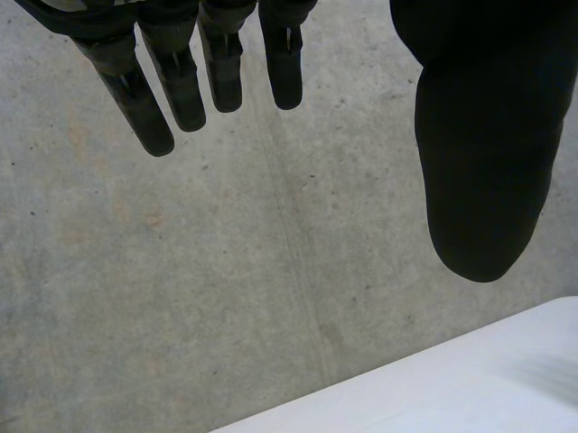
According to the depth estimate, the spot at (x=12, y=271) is 24.0 inches from the camera.
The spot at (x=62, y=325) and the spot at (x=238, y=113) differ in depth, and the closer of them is the spot at (x=62, y=325).
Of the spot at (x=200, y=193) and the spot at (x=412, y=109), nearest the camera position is the spot at (x=200, y=193).
